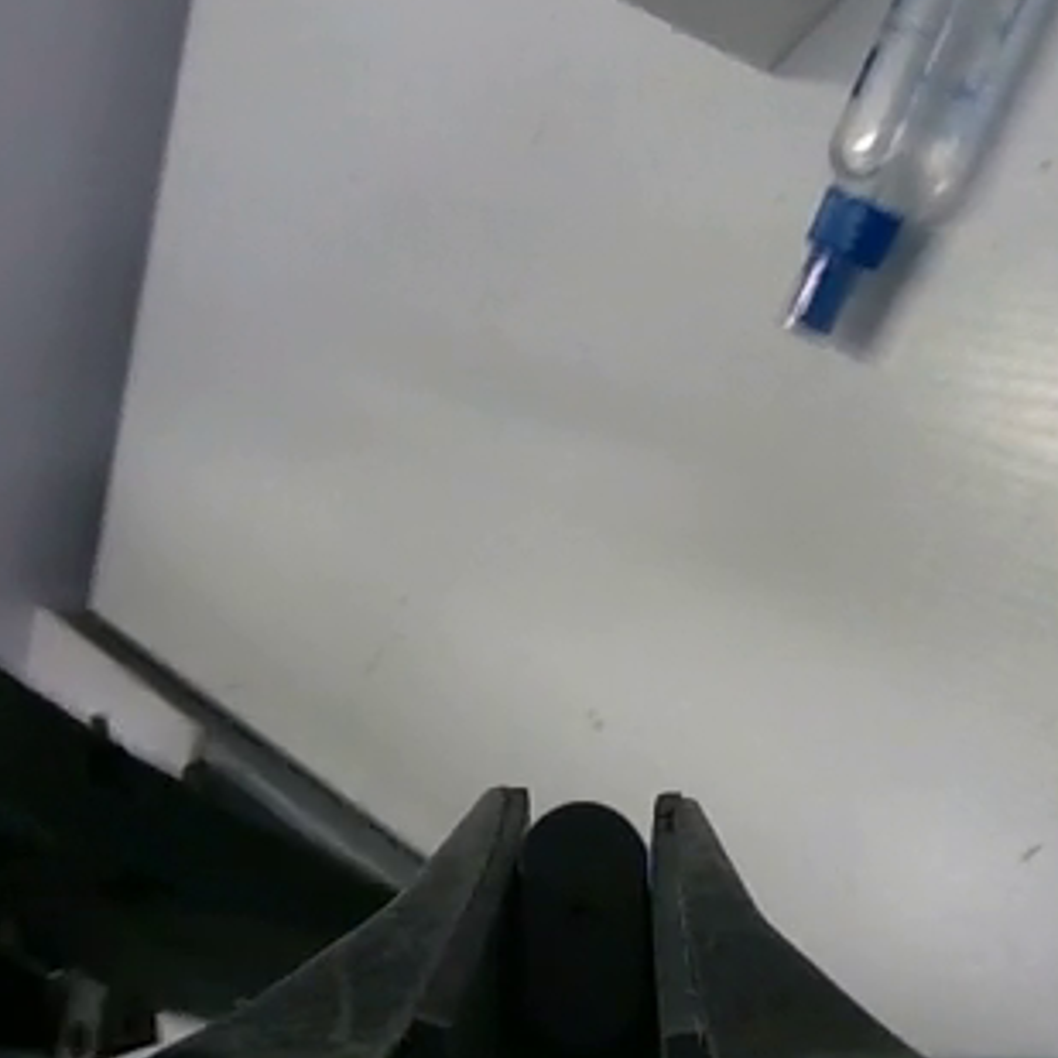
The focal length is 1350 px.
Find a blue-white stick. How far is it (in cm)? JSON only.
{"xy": [943, 66], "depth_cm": 34.5}
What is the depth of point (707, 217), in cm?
42.8
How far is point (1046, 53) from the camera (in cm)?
34.7
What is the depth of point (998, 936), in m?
0.353
